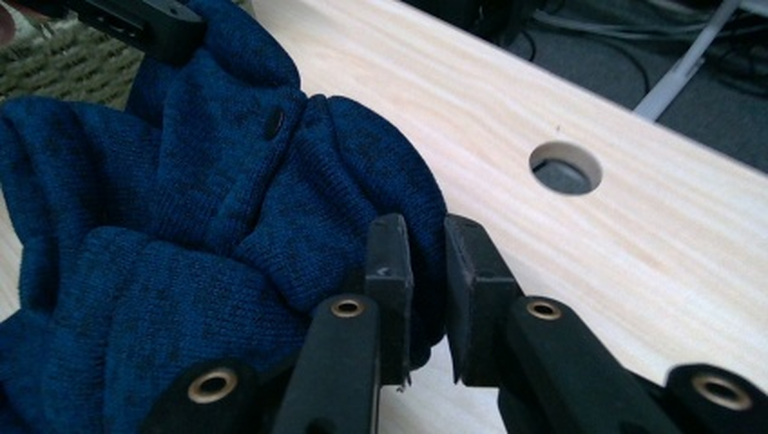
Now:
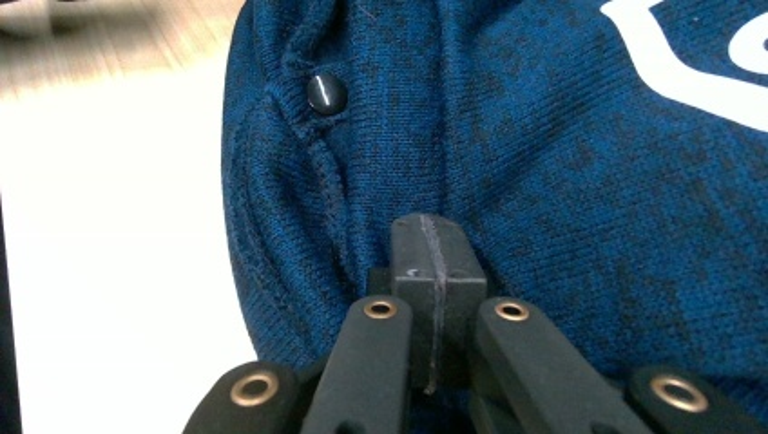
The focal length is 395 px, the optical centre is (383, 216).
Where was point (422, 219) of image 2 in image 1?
moved
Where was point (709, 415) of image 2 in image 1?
on the gripper
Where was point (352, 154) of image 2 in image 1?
moved
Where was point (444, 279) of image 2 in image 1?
moved
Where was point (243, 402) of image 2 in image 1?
on the gripper
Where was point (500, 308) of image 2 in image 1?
on the gripper
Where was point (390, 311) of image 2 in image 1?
on the gripper
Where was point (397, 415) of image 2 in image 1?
on the gripper
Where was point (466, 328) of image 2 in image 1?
on the gripper
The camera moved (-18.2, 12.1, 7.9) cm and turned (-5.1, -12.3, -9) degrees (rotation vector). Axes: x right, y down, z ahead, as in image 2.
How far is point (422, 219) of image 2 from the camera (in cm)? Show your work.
In image 1: it moved, so can't triangulate
Depth ~ 10.1 cm
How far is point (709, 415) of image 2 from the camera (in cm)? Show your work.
In image 1: it moves with the camera, so can't triangulate
Depth ~ 5.1 cm
